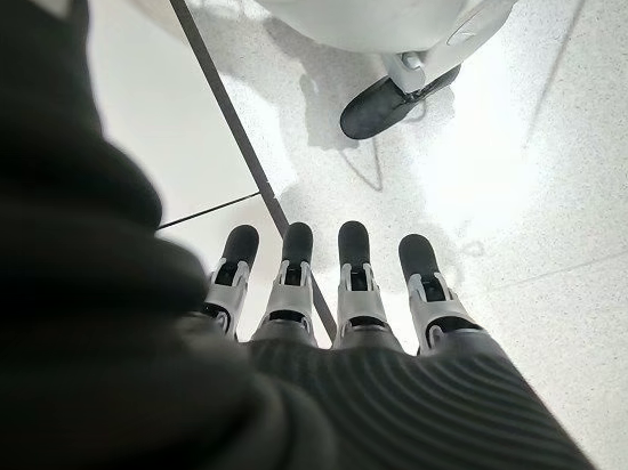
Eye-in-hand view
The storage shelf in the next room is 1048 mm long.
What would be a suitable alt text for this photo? A black and grey robotic hand with its fingers pointing out above a pale, shiny floor.
What's the depth of the surface at column 593, row 47 in this frame? Answer in a sentence. It's about 45.2 cm away.
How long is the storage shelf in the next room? The storage shelf in the next room is 1048 mm long.
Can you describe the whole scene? A robotic hand with dark fingertips and a ribbed black surface reaches out over a pale, speckled floor crossed by a dark strip. Black, folded-looking material fills the left side of the view. At the top is a smooth white object with a black, rounded part below it, and bright light reflects off the floor.
What is the depth value of the floor seen at column 556, row 169? Tell me briefly. 49.8 cm from the camera.
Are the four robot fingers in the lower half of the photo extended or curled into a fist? The four fingers are extended.
What's the depth of the surface at column 501, row 124 in this frame? Tell me briefly. 50.0 cm, roughly.
If I drew a straight line from the surface at column 560, row 348 to the floor seen at column 556, row 169, how long would it be? Answer in a sentence. I'd say 28.1 cm.
